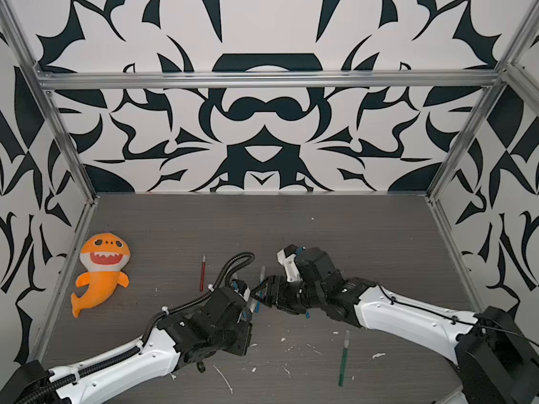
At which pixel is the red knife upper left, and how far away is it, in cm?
(201, 280), 101.2 cm
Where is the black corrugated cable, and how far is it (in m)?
(139, 346), 0.520 m
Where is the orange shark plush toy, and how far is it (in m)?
(104, 256), 0.966 m
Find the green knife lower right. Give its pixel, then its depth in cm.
(345, 350), 89.4 cm
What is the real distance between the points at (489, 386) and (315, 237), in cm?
70.9
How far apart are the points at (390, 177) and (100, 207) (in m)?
0.980
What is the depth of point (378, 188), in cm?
127.3
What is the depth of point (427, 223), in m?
1.195
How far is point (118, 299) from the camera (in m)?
0.986
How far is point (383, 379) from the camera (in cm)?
85.5
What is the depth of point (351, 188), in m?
1.269
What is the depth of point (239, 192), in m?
1.273
